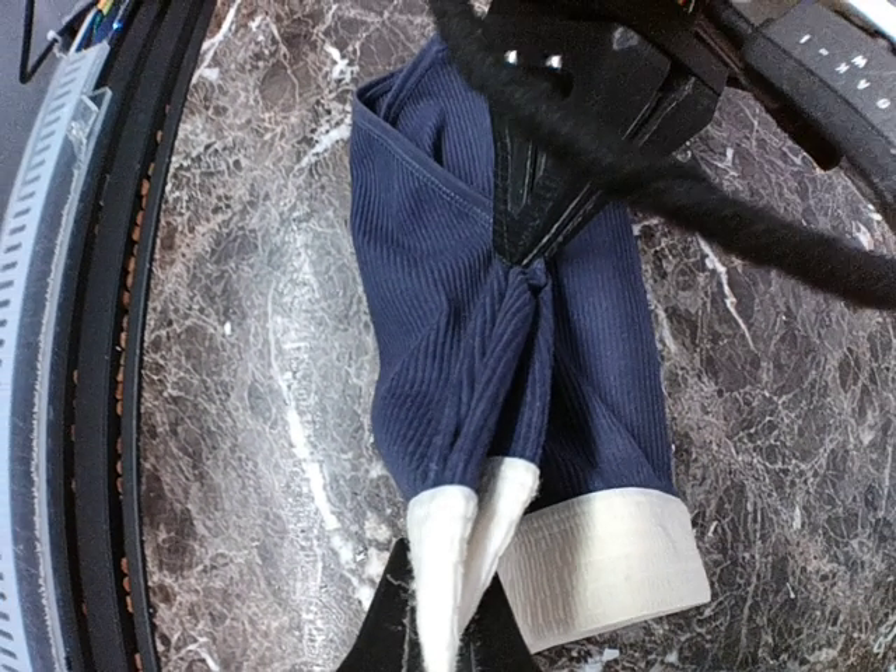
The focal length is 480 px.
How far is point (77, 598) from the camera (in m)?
0.15
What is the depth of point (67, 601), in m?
0.15
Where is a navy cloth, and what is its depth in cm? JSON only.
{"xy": [529, 364], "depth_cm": 11.3}
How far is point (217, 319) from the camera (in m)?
0.17
